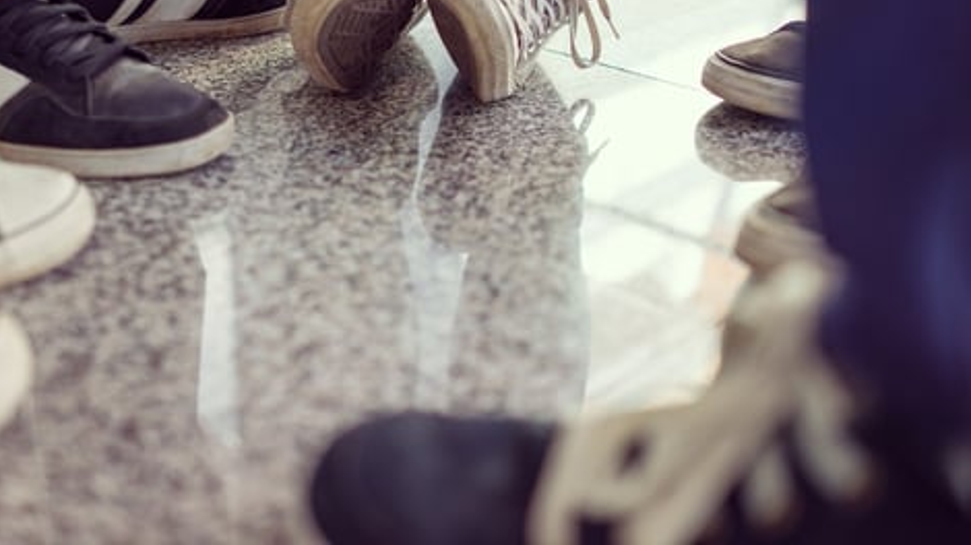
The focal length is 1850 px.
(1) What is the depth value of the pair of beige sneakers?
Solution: 4.3 ft
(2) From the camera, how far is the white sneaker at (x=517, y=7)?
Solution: 4.4 ft
